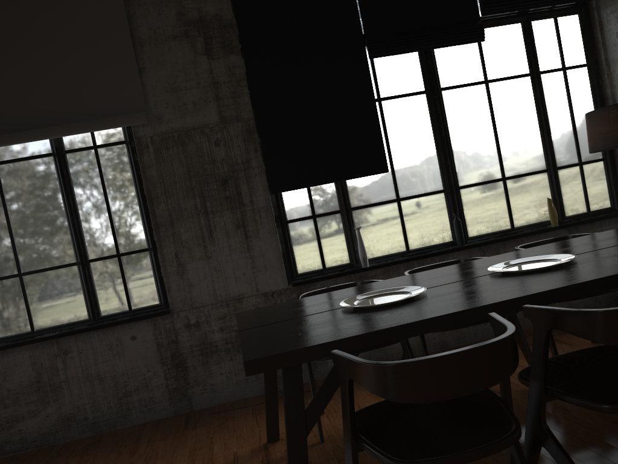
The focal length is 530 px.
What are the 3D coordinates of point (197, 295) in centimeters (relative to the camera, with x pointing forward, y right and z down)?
(510, -107, 44)

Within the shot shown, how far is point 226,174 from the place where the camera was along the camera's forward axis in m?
5.12

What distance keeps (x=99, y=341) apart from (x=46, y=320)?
0.54 metres

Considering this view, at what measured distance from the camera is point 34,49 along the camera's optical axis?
15.7ft

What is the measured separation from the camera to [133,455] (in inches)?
168

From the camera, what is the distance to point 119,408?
5.00 meters

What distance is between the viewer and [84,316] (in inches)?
198

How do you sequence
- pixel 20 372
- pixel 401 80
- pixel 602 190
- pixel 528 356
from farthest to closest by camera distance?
pixel 602 190 → pixel 401 80 → pixel 20 372 → pixel 528 356

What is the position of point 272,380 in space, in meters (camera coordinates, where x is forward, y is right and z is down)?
(3.91, -0.27, 0.96)

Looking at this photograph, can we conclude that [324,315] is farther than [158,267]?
No

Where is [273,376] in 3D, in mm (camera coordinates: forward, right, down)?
(3906, -258, 929)

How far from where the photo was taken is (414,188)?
5.53 meters

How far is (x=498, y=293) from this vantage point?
2728mm

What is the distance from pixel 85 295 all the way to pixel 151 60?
7.50ft

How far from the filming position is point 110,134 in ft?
16.5

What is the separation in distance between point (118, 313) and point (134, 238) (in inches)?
28.6

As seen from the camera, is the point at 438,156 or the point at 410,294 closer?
the point at 410,294

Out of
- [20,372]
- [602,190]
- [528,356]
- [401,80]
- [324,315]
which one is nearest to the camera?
[324,315]

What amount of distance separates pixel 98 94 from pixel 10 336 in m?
2.37

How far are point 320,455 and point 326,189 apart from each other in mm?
2671

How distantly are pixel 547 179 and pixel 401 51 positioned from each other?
209cm

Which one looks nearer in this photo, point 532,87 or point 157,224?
point 157,224

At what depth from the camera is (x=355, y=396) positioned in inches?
182
